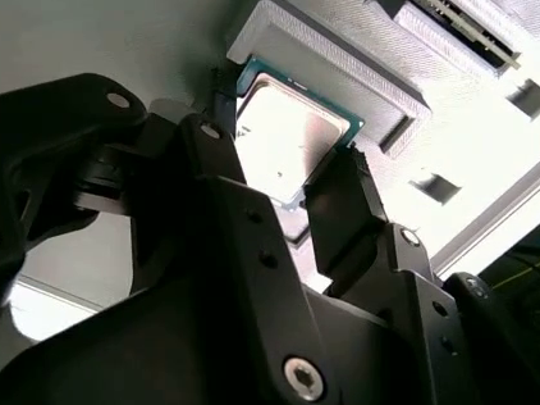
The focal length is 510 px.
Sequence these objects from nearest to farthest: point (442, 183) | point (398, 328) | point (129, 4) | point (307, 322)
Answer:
point (307, 322) → point (398, 328) → point (129, 4) → point (442, 183)

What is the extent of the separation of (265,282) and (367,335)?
0.03m

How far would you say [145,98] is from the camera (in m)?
0.15

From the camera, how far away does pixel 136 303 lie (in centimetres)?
7.4

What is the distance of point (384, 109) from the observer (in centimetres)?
14.7

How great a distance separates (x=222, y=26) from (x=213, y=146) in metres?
0.05

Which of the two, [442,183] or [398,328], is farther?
[442,183]

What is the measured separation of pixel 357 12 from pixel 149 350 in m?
0.11

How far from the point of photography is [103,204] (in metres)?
0.11

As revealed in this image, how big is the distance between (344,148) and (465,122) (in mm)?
42

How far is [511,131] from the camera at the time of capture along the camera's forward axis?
172 millimetres

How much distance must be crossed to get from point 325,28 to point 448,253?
0.11 metres

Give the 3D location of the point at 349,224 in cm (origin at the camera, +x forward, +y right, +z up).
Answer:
(14.3, 2.2, -0.6)

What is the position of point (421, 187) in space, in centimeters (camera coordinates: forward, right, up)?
(18.3, 5.4, 0.5)

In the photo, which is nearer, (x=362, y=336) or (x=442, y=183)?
(x=362, y=336)

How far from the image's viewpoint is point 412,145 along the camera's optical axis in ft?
0.56

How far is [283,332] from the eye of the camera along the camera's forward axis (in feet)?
0.24

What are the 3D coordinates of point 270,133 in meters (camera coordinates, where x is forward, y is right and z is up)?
(0.154, 0.000, 0.020)

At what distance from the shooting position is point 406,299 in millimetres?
104

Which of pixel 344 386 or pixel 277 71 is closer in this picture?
pixel 344 386

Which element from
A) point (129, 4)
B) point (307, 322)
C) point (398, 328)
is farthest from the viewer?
point (129, 4)

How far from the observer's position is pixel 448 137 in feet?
0.56

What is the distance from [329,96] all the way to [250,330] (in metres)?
0.09
